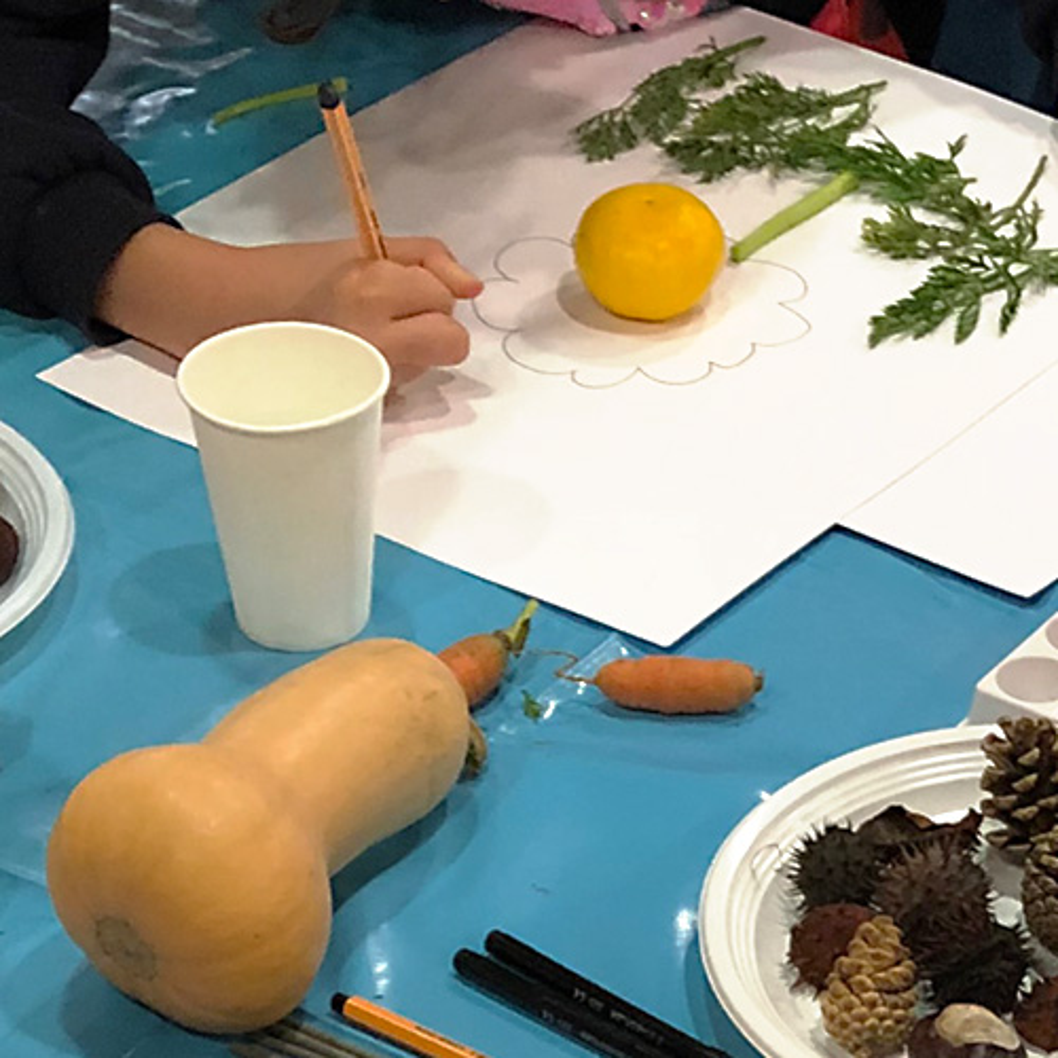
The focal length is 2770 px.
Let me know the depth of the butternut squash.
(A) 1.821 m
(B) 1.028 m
(B)
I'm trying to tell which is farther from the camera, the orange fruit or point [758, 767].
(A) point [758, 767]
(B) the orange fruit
(B)
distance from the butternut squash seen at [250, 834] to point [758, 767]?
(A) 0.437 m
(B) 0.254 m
(B)
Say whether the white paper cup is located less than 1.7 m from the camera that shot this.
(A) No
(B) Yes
(B)
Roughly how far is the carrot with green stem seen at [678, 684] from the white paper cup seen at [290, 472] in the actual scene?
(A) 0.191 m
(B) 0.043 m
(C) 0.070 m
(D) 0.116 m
(A)
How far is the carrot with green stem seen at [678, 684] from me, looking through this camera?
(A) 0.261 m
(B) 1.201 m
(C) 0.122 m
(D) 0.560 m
(B)
